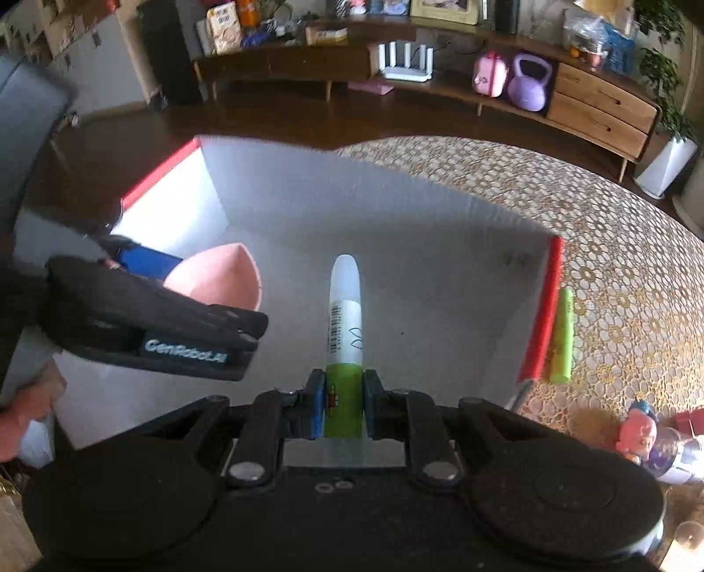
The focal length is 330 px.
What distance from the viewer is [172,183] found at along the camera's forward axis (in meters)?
0.23

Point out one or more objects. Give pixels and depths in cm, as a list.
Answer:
- shelf (440, 88): 125.8 cm

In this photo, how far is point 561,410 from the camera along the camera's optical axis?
0.20 meters

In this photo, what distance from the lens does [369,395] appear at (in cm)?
11.0

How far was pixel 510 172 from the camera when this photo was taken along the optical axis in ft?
1.14

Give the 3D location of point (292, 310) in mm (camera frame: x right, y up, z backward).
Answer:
(-43, -9, -258)

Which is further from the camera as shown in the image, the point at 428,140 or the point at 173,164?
the point at 428,140

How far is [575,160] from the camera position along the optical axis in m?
1.17

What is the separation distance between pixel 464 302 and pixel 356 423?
0.466 ft

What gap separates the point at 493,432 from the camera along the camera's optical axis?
69mm

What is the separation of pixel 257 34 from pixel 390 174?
78.51 inches

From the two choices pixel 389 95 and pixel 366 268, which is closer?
pixel 366 268

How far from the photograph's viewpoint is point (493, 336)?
0.23 m

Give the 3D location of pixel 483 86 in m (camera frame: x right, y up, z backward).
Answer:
(0.602, 0.938, -1.124)

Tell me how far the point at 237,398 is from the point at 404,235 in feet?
0.53

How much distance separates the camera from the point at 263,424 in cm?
7.6

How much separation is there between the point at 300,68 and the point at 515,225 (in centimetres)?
172.4
